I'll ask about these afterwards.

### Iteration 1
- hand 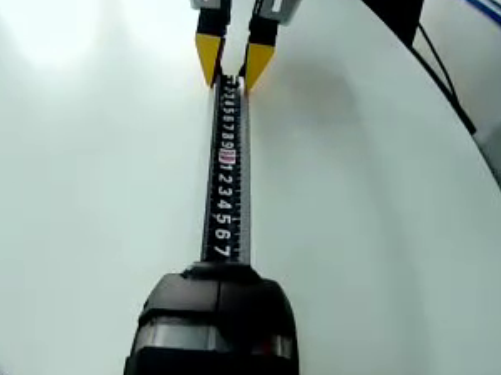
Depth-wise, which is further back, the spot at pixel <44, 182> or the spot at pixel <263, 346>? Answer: spot at pixel <44, 182>
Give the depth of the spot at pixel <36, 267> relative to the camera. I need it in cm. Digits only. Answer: 16.5
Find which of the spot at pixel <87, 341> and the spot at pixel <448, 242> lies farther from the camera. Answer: spot at pixel <448, 242>
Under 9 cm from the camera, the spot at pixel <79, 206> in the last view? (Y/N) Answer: N
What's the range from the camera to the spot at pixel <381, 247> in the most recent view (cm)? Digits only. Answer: 18.7

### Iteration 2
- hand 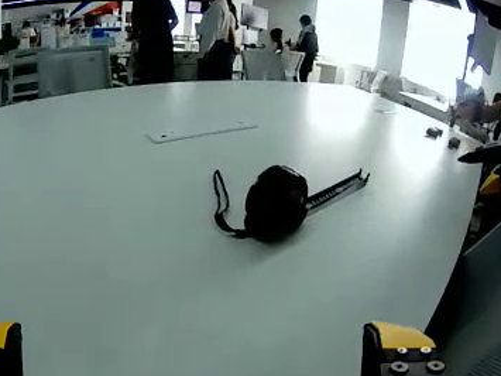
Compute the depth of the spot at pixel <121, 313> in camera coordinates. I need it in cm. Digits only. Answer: 23.8
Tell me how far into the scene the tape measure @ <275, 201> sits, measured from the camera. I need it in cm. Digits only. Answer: 36.6

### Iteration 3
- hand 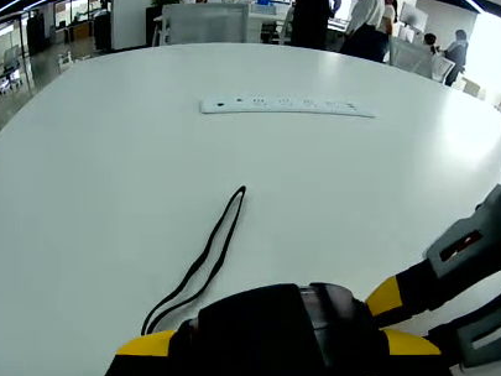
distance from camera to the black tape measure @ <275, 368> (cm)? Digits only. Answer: 6.2

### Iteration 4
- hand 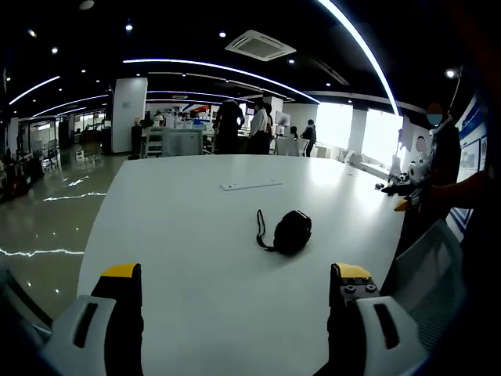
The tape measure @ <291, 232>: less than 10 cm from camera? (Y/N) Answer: N
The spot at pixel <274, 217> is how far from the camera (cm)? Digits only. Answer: 45.2
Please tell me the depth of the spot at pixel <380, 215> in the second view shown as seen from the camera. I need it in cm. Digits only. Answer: 45.2
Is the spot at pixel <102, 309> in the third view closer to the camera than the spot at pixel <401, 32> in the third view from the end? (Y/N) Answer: Y
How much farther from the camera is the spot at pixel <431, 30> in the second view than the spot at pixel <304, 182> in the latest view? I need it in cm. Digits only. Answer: 309.5
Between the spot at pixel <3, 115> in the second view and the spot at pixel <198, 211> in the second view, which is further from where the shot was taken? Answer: spot at pixel <3, 115> in the second view
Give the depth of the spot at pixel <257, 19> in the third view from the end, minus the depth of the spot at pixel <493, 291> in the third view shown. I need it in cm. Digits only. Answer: 459.6
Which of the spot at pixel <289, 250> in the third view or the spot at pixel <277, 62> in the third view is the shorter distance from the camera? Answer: spot at pixel <289, 250> in the third view
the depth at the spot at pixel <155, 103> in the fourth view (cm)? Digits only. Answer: 523.5
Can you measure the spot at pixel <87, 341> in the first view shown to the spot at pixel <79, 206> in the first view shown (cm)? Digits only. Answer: 8.7
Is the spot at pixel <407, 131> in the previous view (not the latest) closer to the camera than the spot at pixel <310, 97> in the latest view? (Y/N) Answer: Y
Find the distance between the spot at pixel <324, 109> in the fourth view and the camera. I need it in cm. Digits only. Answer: 539.4
